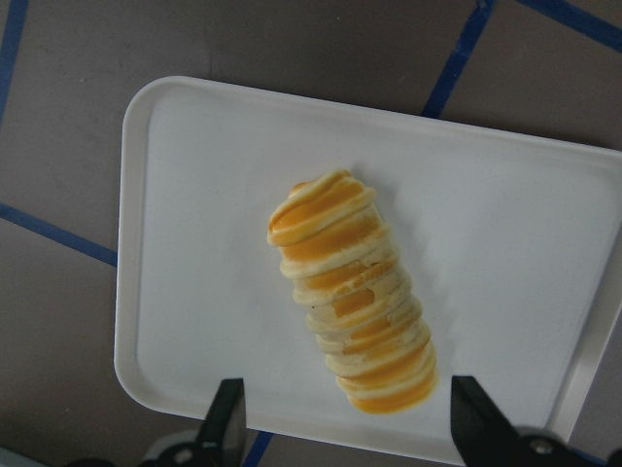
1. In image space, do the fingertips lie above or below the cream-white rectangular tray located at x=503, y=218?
Below.
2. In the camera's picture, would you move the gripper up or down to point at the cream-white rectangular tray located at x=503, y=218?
Up.
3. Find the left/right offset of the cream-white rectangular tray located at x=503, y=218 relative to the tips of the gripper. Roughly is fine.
4in right.
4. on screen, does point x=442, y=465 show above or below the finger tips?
Below.
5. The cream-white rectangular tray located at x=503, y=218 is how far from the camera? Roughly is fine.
10in.
